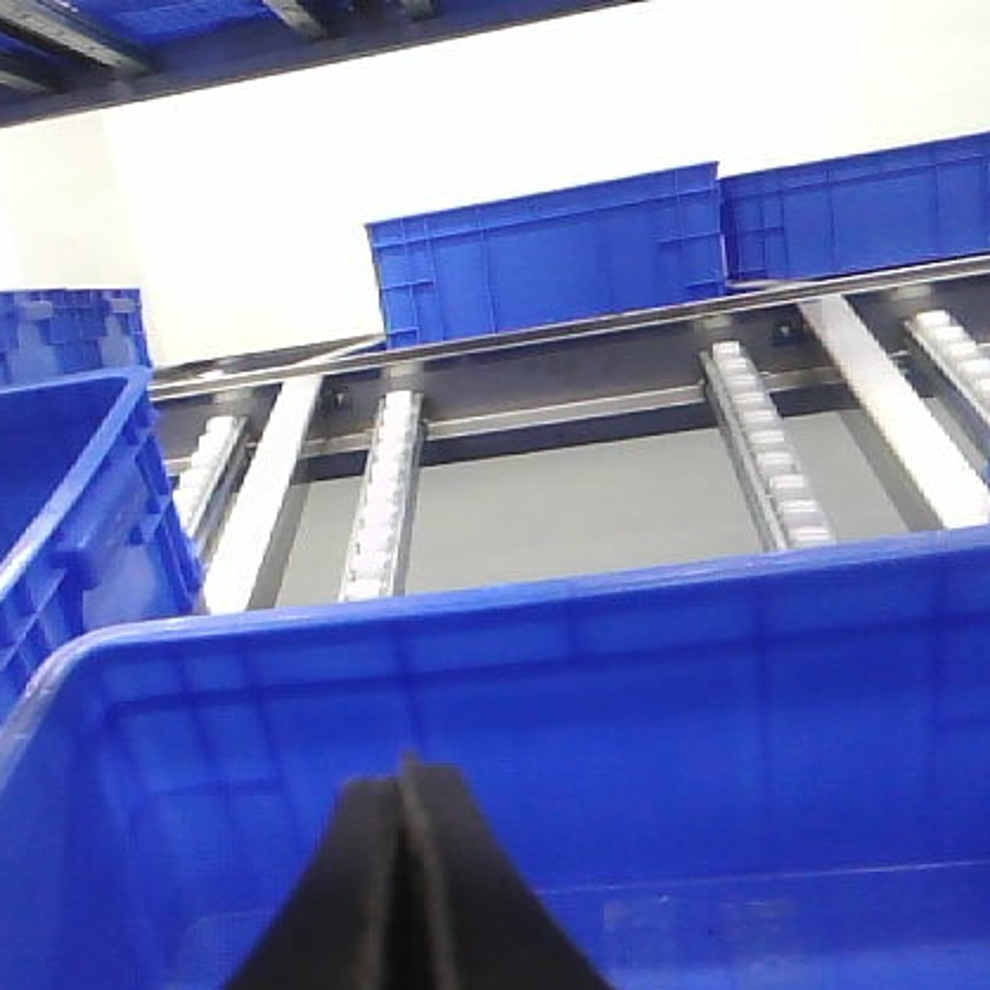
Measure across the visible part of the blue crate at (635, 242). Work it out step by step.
Actual size ≈ 38.7 cm
Edge pixels: (379, 285), (718, 229)
Size in pixels = √((718 − 379)² + (285 − 229)²) = 344 px
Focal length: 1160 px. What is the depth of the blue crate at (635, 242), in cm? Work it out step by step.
Distance from the camera = focal length × actual size ÷ size in pixels = 1160 × 38.7 ÷ 344 = 130.5 cm
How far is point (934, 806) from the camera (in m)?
0.470
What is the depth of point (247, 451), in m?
1.070
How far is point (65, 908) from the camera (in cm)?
43.3
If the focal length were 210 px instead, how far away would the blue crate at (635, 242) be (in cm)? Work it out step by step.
Distance from the camera = focal length × actual size ÷ size in pixels = 210 × 38.7 ÷ 344 = 23.6 cm
